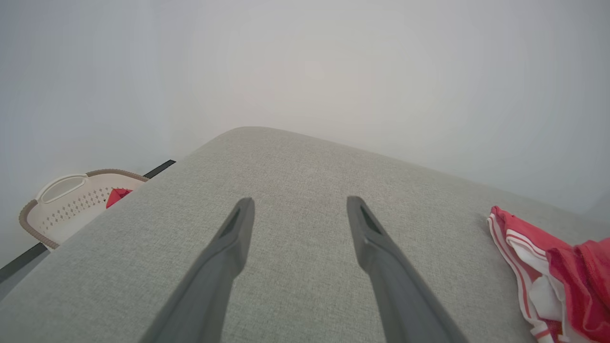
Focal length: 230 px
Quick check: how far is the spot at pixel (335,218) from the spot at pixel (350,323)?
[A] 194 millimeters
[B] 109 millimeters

B

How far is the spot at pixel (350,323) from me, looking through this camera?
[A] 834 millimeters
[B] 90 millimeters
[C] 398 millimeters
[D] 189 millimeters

D

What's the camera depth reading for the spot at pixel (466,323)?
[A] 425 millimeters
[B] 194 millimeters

B

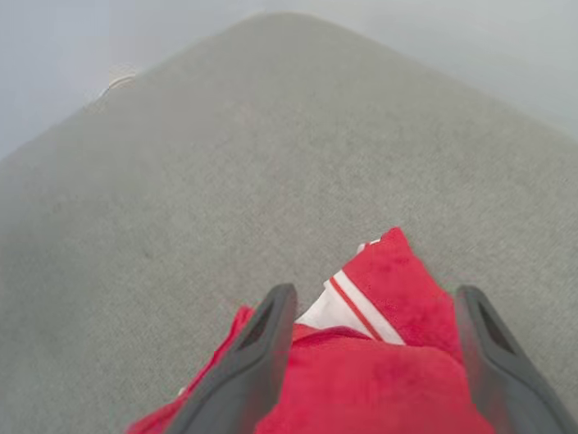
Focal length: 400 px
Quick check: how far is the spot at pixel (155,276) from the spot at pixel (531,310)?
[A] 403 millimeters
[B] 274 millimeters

B

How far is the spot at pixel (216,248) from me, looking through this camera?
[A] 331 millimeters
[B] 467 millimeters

A

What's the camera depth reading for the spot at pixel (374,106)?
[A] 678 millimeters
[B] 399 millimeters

B

